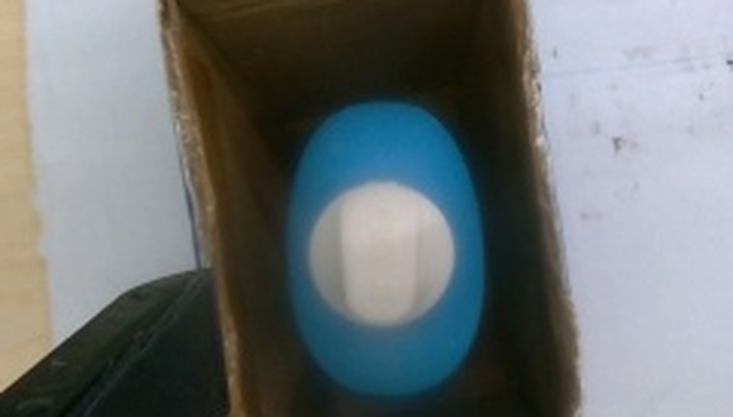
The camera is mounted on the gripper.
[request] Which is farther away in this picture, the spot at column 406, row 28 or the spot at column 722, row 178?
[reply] The spot at column 722, row 178
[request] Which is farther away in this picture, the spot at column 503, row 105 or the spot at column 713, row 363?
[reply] The spot at column 713, row 363
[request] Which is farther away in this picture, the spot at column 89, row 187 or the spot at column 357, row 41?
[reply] The spot at column 89, row 187
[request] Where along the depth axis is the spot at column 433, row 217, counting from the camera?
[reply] 14.9 cm
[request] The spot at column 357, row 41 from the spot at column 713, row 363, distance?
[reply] 24.3 cm
